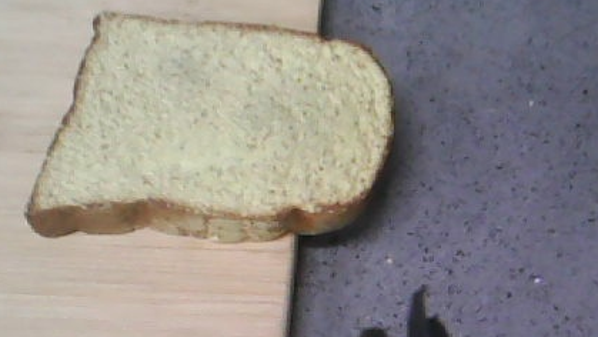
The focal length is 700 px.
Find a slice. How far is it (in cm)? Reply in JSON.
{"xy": [221, 132], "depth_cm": 30.8}
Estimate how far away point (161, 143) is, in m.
0.30
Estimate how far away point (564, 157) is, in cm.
35.4
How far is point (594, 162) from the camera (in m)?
0.35
